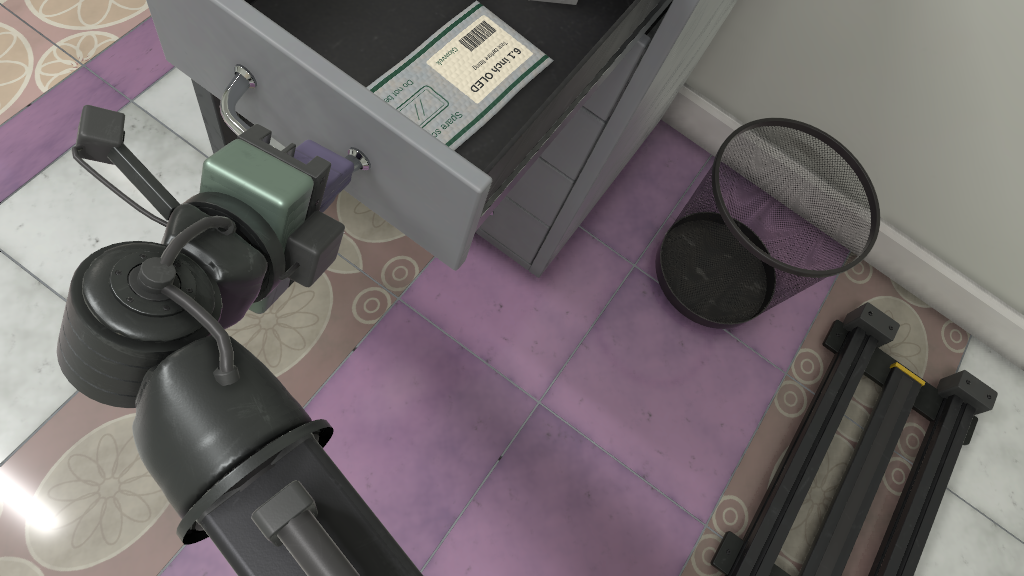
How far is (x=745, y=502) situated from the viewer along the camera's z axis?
118.5cm

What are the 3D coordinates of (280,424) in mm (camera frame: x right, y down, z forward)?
(-107, 63, 345)

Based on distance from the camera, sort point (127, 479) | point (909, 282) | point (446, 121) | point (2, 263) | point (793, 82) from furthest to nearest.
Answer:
point (909, 282) > point (793, 82) > point (2, 263) > point (127, 479) > point (446, 121)

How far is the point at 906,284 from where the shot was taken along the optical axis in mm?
1401

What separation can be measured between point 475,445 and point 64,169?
0.777m

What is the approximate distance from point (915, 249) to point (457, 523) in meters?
0.932

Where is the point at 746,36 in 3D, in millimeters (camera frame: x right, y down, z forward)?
(384, -412, 1223)

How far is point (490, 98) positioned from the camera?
0.673m

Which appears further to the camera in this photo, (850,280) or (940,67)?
(850,280)

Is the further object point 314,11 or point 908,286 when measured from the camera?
point 908,286

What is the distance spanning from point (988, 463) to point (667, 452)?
1.947ft

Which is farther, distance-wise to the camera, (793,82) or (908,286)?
(908,286)

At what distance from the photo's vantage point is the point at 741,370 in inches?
50.19

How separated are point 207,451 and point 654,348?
100.2cm

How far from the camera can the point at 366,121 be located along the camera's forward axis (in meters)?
0.517

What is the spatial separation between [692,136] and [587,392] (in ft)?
1.850

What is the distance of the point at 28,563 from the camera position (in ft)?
3.154

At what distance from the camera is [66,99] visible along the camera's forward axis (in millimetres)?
1222

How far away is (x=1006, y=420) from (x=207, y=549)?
4.421 feet

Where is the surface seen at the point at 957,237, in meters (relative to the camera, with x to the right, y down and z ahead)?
(0.761, -0.086, 1.275)

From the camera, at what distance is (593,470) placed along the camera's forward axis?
1.156 meters

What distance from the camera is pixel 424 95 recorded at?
66.1 cm

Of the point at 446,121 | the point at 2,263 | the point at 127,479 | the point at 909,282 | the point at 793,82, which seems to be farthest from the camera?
the point at 909,282
